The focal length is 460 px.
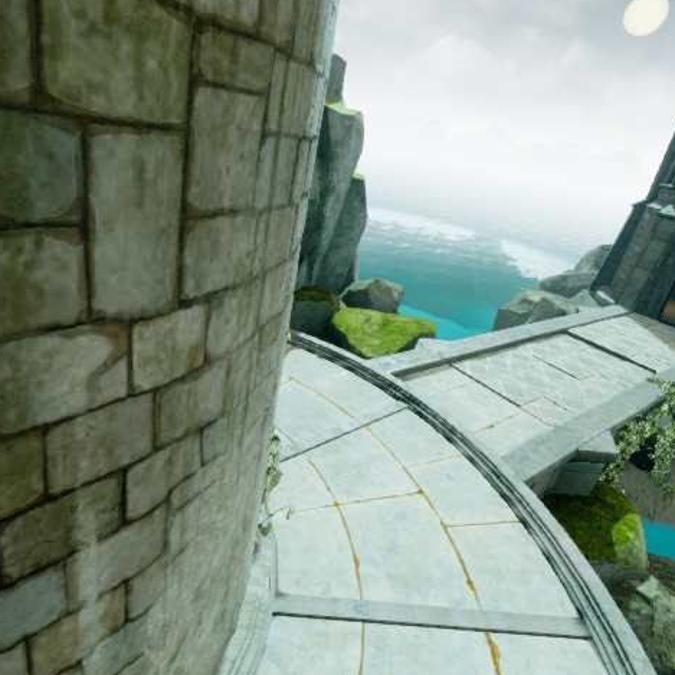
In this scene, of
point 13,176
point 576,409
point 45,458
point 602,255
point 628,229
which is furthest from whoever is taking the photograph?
point 602,255

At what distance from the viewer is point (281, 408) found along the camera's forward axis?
8.48 m

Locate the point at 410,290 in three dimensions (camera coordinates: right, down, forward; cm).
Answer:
(767, -509, 4869)

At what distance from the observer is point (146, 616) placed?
2.77m

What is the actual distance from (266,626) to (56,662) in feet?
9.53

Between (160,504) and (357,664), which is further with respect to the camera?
(357,664)

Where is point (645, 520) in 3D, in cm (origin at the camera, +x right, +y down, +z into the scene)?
(996, 590, 1541)

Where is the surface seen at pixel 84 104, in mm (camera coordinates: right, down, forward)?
(-814, -749, 1432)

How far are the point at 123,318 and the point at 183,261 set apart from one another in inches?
14.1

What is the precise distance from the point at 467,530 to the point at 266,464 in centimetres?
363

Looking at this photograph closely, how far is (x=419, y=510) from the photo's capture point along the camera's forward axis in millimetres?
6832

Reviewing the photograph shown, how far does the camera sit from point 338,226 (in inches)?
589

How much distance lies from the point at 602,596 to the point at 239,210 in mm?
6442

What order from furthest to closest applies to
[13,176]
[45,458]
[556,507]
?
[556,507]
[45,458]
[13,176]

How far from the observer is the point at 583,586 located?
600cm

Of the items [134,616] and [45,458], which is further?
[134,616]

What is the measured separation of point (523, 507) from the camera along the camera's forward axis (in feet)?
23.5

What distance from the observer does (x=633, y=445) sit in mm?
11111

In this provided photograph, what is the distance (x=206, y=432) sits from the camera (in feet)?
8.66

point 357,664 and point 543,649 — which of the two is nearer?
point 357,664

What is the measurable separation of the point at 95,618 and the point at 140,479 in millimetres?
855

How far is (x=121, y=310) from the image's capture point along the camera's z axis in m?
1.84

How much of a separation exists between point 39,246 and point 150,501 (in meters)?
1.47
